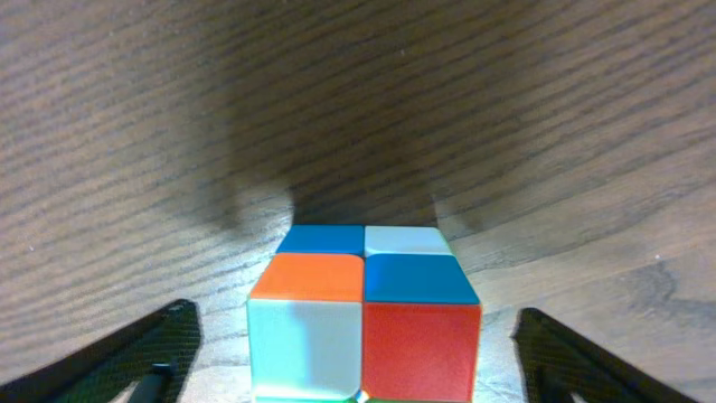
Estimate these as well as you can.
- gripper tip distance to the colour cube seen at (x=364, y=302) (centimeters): 2.6
